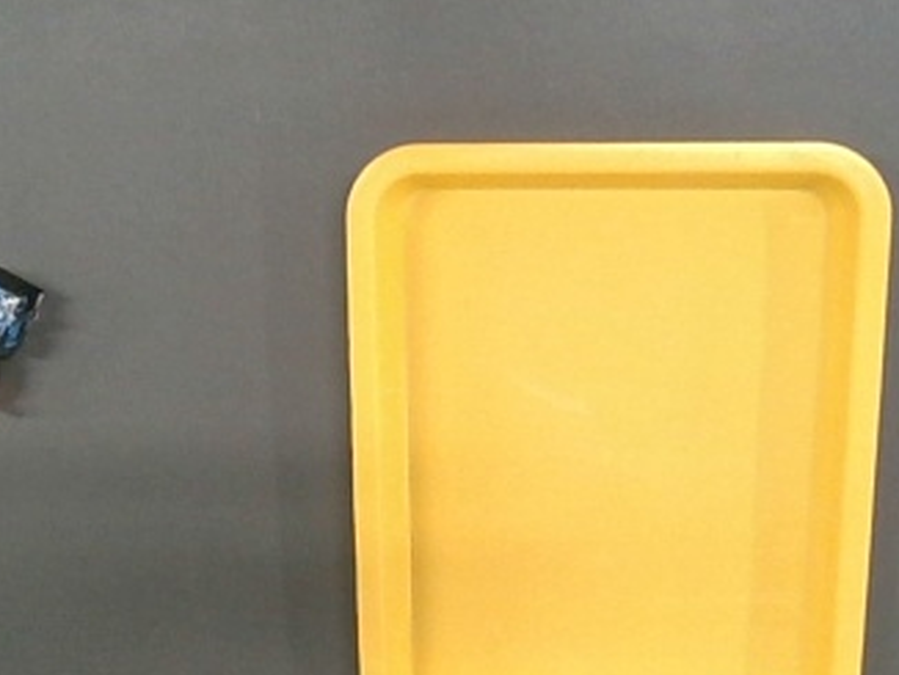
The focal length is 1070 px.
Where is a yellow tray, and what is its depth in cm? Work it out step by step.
Pixel: (616, 343)
Endpoints: (354, 457), (872, 457)
Size in pixels = 872 - 354 = 518 px
Actual size ≈ 26.6 cm
Depth = focal length · actual size / size in pixels = 1070 · 26.6 / 518 = 54.9 cm
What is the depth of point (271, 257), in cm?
57.5
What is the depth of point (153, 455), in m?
0.605
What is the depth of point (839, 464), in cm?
54.7
